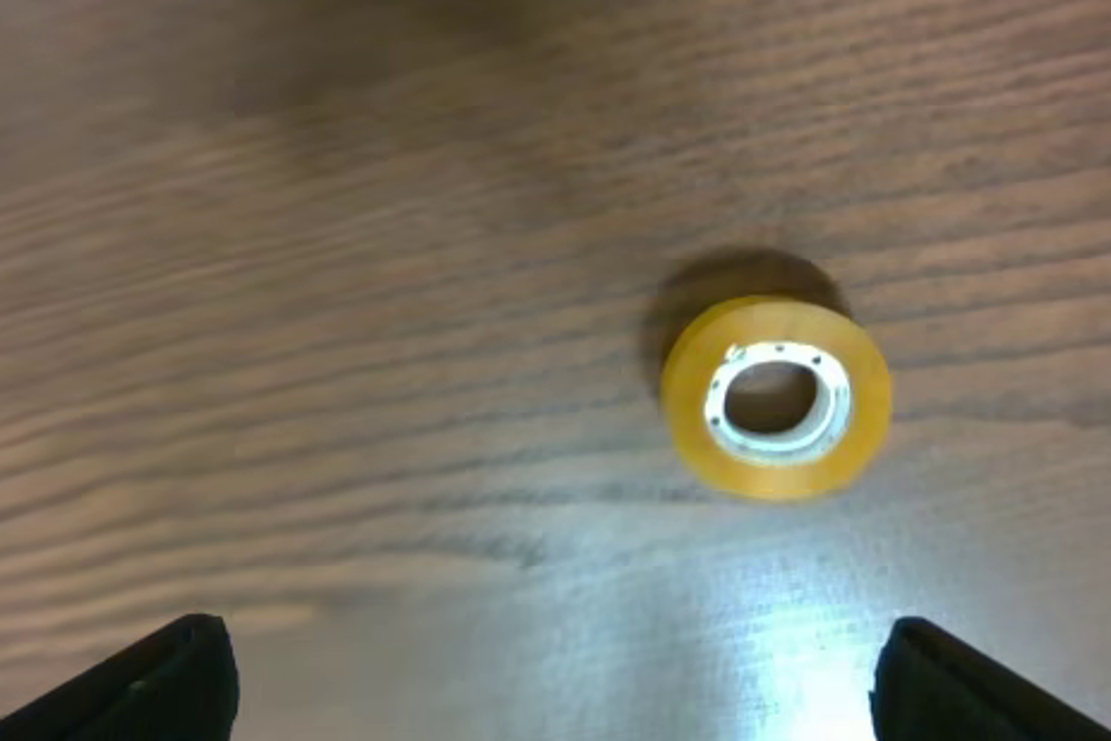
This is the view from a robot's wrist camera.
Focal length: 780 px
required jaw opening for the yellow tape roll seen at (790,466) = 2 in
